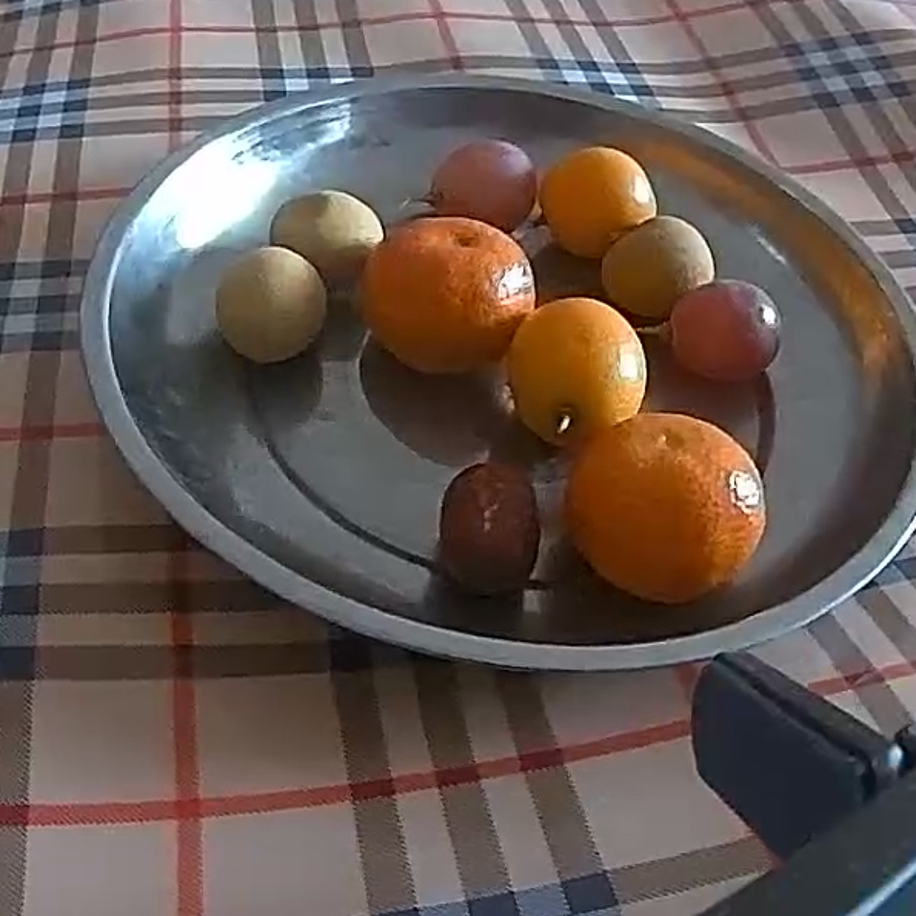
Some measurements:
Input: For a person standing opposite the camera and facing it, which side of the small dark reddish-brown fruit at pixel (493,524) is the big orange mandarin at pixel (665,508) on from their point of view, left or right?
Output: left
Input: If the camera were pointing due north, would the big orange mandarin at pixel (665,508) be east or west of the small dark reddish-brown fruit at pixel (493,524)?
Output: east
